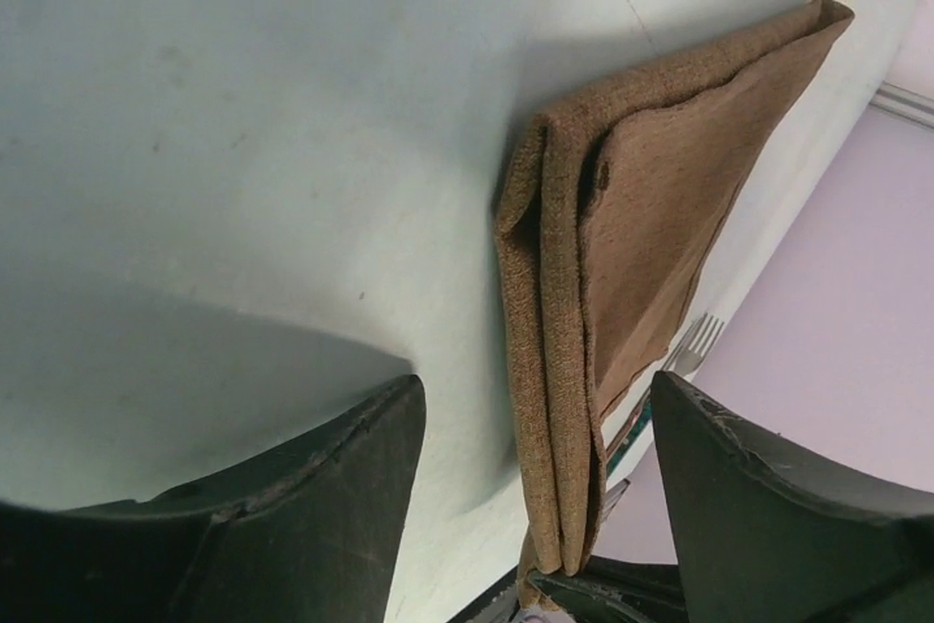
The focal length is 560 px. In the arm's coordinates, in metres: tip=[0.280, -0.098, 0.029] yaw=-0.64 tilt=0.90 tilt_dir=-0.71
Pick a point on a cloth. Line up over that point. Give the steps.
Cloth: at (635, 155)
Going straight down, the gripper lands at: (460, 335)
Gap right in the picture ≈ 0.058 m
Gap up in the picture ≈ 0.034 m
Picture right, in the arm's axes = (cos(yaw), sin(yaw)) = (cos(-0.64), sin(-0.64)) = (0.802, -0.597)
Picture up, in the arm's axes = (-sin(yaw), cos(yaw)) = (0.597, 0.802)
Move = gap right × picture right + gap up × picture up = 0.058 × (0.802, -0.597) + 0.034 × (0.597, 0.802) = (0.067, -0.007) m
New position = tip + move = (0.280, -0.098) + (0.067, -0.007) = (0.347, -0.105) m
Distance to move = √(0.067² + (-0.007)²) = 0.067 m
Lined up already (within 0.02 m)? 0.067 ≥ 0.02, so no
